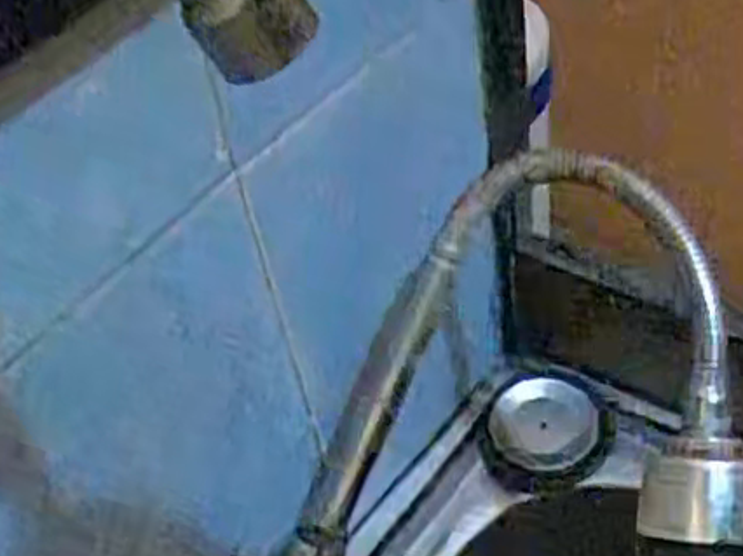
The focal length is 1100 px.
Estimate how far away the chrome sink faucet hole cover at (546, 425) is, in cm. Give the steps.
Endpoints: (480, 432), (614, 432)
True size ≈ 7.9 cm
Size in the image = 614 − 480 = 134 px
Distance from the camera = focal length × true size / size in the image = 1100 × 7.9 / 134 = 64.9 cm
